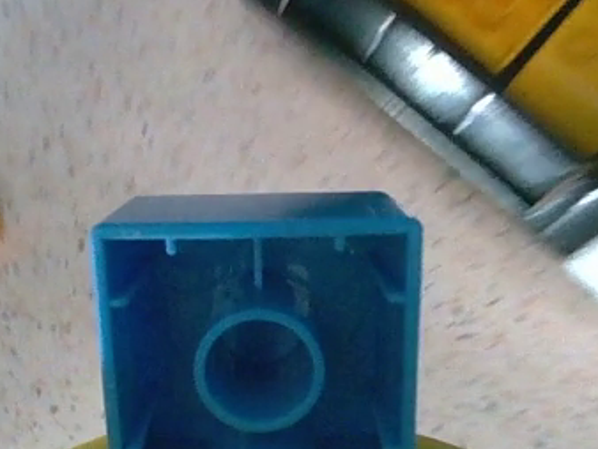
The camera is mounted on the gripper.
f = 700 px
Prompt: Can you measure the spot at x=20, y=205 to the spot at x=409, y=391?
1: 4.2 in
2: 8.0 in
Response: 2

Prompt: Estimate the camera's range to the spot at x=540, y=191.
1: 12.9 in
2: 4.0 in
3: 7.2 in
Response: 3

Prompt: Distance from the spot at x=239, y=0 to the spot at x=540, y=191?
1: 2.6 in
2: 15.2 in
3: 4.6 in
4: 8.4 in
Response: 3

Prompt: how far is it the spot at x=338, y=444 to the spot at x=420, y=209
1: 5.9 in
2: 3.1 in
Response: 1

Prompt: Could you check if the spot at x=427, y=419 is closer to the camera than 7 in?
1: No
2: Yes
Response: 1

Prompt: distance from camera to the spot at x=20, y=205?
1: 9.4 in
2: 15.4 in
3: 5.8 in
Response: 1

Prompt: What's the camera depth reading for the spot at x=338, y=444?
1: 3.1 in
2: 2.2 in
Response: 1

